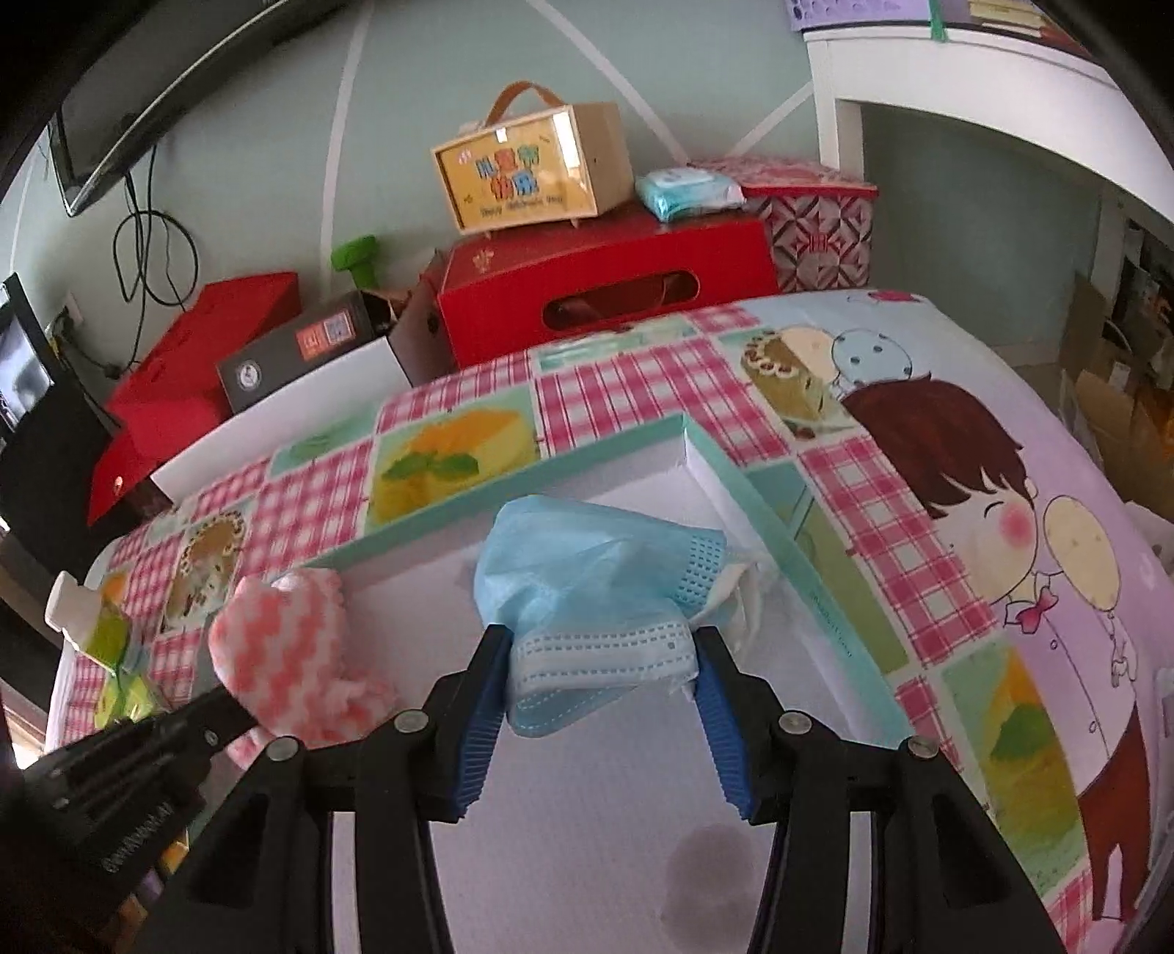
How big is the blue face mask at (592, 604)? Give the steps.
Actual size ≈ 6.3 cm
Endpoints: (567, 724), (613, 508)
Apparent size = √((613 − 567)² + (724 − 508)²) = 221 px
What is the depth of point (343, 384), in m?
0.36
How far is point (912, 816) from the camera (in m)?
0.05
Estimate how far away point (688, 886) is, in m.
0.10
